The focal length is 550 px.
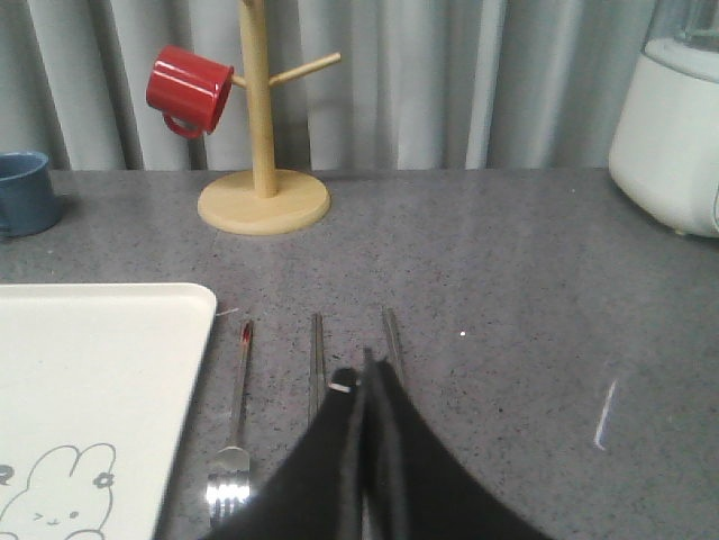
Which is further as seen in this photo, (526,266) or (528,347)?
(526,266)

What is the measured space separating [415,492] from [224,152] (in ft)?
2.31

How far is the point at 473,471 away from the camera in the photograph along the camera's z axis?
342 mm

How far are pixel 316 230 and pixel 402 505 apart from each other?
1.730 ft

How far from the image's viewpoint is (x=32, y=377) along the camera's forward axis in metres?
0.40

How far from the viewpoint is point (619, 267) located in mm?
537

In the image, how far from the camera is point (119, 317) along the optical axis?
45.8cm

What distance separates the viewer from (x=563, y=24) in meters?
0.65

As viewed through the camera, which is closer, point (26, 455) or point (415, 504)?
point (415, 504)

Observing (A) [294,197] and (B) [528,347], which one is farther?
(A) [294,197]

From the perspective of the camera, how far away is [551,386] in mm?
403

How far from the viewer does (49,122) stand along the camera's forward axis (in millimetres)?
707

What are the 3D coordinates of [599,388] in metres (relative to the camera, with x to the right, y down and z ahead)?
(0.176, 0.095, 0.402)

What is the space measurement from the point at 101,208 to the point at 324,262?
27.1 centimetres

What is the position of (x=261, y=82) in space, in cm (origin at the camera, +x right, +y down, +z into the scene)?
(-9.6, -17.7, 56.3)

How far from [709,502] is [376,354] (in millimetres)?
227

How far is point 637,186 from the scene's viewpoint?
0.59 meters
